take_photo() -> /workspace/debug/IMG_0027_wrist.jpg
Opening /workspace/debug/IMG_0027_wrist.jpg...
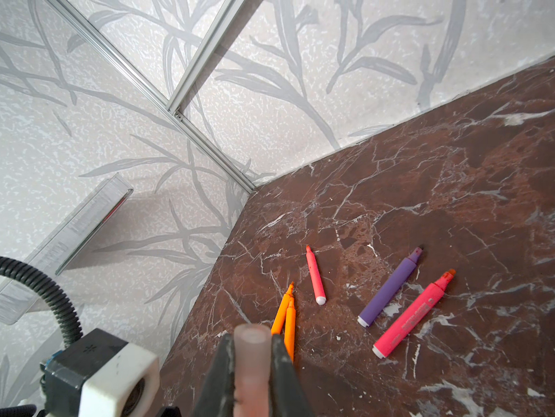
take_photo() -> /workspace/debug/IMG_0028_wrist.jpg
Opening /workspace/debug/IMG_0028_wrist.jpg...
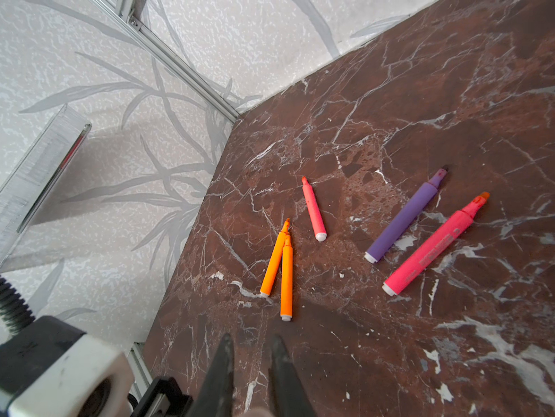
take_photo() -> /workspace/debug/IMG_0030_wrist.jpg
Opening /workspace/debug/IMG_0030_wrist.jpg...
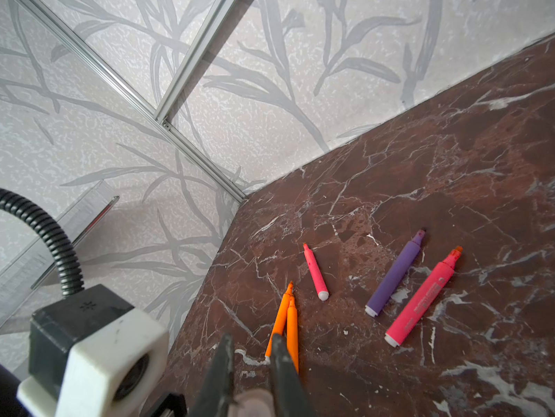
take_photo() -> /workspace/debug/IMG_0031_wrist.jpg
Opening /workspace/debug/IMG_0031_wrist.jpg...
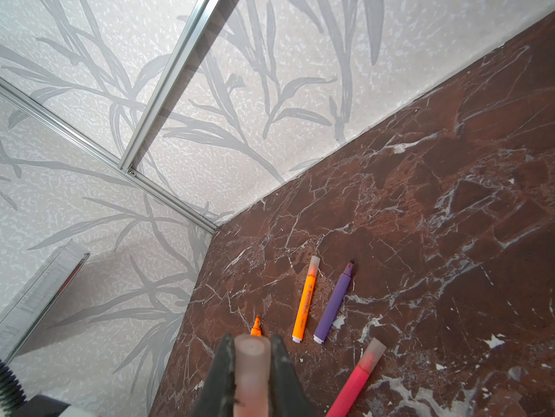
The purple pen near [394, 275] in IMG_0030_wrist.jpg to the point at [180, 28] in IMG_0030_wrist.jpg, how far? Around 65.4 cm.
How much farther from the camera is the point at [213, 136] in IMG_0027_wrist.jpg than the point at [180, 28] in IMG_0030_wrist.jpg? 27.0 cm.
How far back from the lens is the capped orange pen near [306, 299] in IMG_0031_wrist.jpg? Around 38.8 cm.
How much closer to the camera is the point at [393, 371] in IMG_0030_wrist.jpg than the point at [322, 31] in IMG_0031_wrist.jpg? 20.2 cm.
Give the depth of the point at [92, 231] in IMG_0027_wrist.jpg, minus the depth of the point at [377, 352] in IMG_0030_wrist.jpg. 22.2 cm.
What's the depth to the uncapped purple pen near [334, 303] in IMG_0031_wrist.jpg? Around 35.1 cm.
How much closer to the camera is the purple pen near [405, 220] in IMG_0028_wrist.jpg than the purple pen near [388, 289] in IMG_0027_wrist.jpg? 4.3 cm.
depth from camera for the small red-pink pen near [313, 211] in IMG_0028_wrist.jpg Around 35.8 cm.
